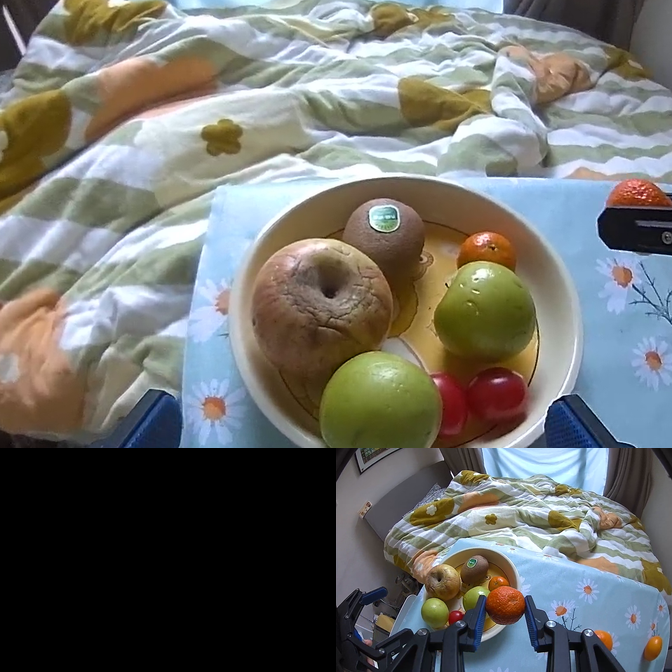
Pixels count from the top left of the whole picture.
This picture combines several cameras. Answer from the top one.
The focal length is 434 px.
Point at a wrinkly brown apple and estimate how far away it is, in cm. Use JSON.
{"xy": [323, 316], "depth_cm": 18.9}
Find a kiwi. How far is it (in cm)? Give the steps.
Position in the image: (384, 236)
Edge pixels: (359, 206), (420, 265)
Apparent size = sqrt((420 - 359)^2 + (265 - 206)^2) = 85 px
Physical size ≈ 5.1 cm
Depth = focal length * physical size / apparent size = 434 * 5.1 / 85 = 26.0 cm
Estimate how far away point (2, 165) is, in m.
0.522
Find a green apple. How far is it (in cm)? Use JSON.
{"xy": [379, 408], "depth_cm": 16.3}
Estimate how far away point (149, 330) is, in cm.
43.6
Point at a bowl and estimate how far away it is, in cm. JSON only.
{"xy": [562, 292], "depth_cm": 24.1}
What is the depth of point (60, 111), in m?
0.562
